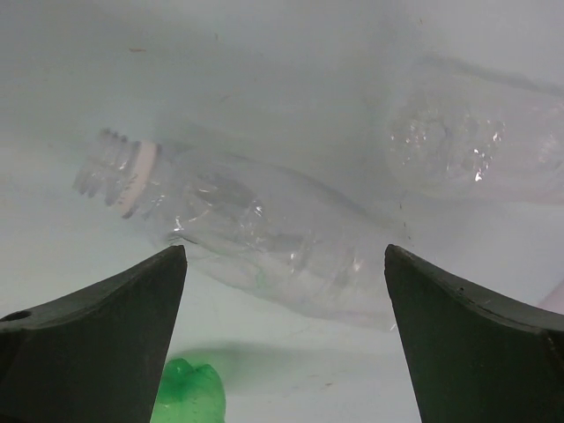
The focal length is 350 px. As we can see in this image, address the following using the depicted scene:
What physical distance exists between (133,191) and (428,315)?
0.480ft

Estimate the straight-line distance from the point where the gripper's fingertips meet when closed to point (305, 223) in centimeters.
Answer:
7.7

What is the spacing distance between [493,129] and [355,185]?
0.347 ft

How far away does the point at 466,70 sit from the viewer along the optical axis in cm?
20.3

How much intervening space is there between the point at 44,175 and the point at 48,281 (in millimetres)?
64

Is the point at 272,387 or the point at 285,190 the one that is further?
the point at 272,387

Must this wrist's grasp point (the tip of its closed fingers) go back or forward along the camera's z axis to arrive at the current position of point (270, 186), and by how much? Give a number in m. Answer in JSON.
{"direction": "forward", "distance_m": 0.051}

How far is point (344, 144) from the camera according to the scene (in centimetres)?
20.2

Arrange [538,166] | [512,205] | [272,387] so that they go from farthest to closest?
1. [272,387]
2. [512,205]
3. [538,166]

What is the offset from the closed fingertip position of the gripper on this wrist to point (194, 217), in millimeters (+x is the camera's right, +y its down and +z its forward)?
(-50, -15, 45)

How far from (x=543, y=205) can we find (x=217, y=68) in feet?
1.02

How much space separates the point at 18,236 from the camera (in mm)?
167

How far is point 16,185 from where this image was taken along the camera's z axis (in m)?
0.15

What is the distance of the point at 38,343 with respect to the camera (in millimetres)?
62

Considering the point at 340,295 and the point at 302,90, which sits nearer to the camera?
the point at 302,90

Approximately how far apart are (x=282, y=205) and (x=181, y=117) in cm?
7.8

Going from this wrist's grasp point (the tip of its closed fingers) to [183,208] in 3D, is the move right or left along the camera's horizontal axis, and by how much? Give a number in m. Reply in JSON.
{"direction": "left", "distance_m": 0.055}

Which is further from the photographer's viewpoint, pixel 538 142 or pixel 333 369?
pixel 333 369

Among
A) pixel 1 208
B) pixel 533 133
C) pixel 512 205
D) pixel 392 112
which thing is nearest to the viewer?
pixel 1 208

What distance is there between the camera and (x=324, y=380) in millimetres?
341

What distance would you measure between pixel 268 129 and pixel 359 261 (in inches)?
5.18

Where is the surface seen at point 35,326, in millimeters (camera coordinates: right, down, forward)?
(-48, 22, 66)

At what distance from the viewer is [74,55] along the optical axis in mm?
137

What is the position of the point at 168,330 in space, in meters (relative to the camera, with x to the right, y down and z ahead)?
(-0.044, 0.044, 0.130)

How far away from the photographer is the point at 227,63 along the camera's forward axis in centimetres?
15.8

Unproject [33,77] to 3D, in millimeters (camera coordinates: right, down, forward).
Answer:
(-101, -55, 136)

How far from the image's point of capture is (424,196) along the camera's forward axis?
249mm
